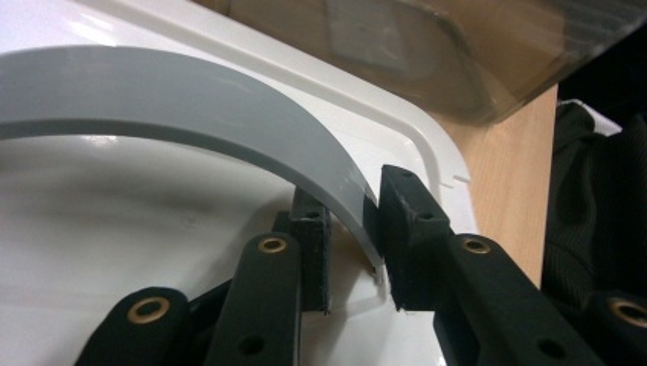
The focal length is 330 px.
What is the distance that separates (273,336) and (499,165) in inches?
7.67

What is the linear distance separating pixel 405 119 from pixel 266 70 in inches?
3.09

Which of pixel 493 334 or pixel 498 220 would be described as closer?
pixel 493 334

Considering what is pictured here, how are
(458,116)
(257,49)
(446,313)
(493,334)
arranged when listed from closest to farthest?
(493,334) < (446,313) < (257,49) < (458,116)

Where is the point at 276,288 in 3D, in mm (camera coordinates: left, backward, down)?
(8, -60, 19)

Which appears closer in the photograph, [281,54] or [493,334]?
[493,334]

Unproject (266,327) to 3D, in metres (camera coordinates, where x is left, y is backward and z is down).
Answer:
(0.009, -0.052, 0.023)

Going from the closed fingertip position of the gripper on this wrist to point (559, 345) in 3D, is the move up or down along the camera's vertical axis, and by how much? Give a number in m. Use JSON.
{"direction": "down", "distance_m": 0.017}

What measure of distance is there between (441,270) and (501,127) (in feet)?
0.611

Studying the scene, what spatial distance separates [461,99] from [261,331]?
20.5 centimetres

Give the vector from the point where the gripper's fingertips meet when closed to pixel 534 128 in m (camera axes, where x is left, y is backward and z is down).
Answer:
(-0.143, -0.124, -0.047)

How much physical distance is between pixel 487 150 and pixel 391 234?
149mm

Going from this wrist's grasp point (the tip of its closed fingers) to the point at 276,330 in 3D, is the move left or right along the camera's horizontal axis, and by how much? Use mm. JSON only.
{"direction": "left", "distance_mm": 17}

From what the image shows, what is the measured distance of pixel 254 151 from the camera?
71 millimetres

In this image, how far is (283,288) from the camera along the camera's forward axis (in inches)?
2.37

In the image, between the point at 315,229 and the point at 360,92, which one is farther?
the point at 360,92

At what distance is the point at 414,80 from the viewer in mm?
210

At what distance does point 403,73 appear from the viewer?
0.683 ft

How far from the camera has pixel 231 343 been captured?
0.161ft

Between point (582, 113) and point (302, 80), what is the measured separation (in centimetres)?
32.0

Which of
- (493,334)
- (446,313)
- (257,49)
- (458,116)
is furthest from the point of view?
(458,116)

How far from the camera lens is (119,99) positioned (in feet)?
0.203

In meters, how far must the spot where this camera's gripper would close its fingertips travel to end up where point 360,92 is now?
0.088

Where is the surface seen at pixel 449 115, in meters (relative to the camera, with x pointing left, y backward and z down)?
(-0.080, -0.212, -0.044)

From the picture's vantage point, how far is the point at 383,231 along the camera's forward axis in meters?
0.096

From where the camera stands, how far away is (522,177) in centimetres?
20.5

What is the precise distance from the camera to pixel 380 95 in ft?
0.606
